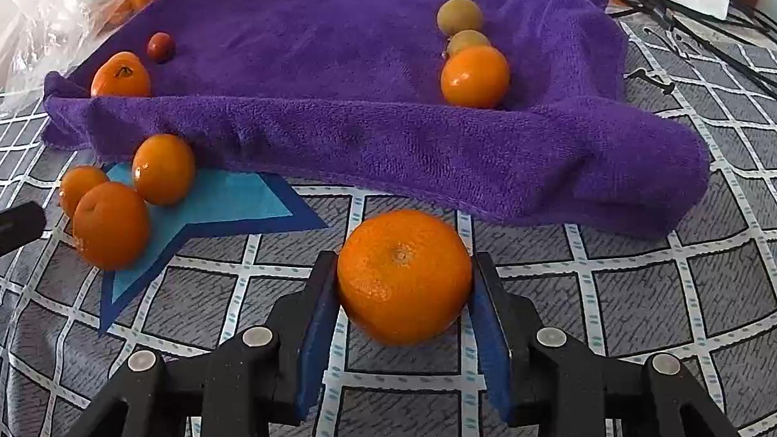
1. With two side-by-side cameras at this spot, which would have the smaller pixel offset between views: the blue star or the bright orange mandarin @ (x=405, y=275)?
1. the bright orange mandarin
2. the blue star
2.
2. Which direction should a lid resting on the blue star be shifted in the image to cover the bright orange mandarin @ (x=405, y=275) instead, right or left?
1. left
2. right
2.
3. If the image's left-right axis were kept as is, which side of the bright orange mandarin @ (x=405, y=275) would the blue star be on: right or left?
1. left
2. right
1.
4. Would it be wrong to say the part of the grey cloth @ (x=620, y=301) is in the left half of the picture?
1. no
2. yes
2.
